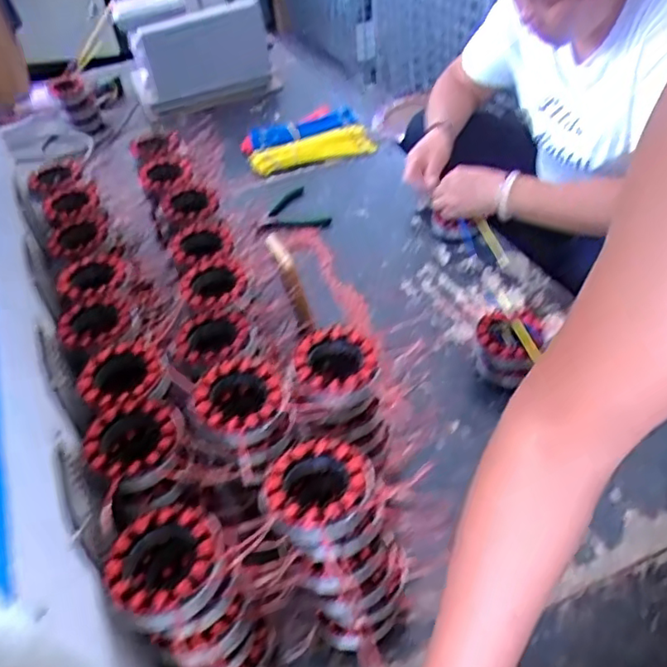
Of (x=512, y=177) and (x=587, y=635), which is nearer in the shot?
(x=587, y=635)

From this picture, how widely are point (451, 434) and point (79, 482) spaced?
0.419m

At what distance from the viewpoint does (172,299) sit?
2.332 ft

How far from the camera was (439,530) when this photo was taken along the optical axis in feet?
1.560

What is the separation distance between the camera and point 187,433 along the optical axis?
524mm

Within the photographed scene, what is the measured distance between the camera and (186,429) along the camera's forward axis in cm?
52.6

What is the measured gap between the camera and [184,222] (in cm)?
77.7

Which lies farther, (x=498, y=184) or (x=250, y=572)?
(x=498, y=184)

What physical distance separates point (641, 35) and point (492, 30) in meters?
0.288

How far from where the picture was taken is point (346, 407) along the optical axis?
0.552 m

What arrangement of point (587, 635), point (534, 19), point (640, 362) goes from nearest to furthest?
point (640, 362), point (587, 635), point (534, 19)

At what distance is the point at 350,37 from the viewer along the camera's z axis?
7.438 ft

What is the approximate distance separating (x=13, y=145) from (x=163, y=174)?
1.915 ft

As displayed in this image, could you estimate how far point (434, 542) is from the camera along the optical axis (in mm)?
476

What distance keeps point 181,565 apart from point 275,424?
14.2 centimetres

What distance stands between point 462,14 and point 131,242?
4.358 feet

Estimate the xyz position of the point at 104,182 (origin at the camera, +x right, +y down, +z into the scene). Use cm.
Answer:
(-33.8, -22.3, 87.0)

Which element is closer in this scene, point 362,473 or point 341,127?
point 362,473

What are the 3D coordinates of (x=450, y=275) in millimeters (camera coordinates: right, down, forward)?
(181, -90, 911)

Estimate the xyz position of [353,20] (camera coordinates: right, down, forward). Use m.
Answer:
(0.077, -1.193, 2.242)

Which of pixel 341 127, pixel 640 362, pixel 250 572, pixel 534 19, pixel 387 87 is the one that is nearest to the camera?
pixel 640 362

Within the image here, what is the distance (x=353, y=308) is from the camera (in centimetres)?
88.7

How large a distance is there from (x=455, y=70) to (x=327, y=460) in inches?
35.89
